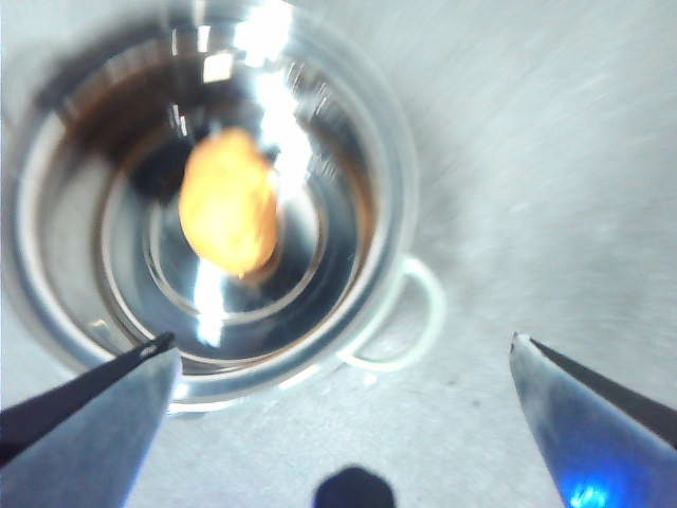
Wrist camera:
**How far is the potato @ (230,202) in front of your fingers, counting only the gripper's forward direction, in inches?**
Ignoring sideways offset, the potato @ (230,202) is ahead of the fingertips along the approach axis by 6.9 in.

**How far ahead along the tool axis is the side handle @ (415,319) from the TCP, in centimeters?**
Only counting the approach direction, the side handle @ (415,319) is forward of the fingertip plane by 23.0 cm.

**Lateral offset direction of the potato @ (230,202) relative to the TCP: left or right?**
Relative to my fingers, the potato @ (230,202) is on my left.

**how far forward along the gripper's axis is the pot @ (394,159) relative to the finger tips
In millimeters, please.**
Looking down the gripper's axis, the fingertips are behind the pot @ (394,159) by 166 mm.

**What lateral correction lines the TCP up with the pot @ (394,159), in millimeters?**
The horizontal offset in the image from the tool tip to the pot @ (394,159) is 28 mm right.

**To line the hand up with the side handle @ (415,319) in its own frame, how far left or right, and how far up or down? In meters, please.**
The alignment correction needed for the side handle @ (415,319) in the gripper frame is 0.057 m right and 0.120 m down.

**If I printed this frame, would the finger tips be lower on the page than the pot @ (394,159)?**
Yes.

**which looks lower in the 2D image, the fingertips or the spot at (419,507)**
The spot at (419,507) is lower in the 2D image.

